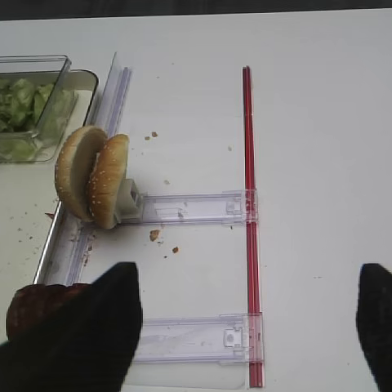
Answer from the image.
Find the gripper displacement, left-right and up-down in the camera view, that aligns it with the patties near 36,305. Reply in plain English.
Getting the TCP in line with the patties near 36,305 takes 0.153 m to the left and 0.114 m down.
how far till the fingertips are even with the patties near 36,305
Reply in plain English.
Along the tool axis, the patties near 36,305 sits beyond the tool tip by 0.139 m.
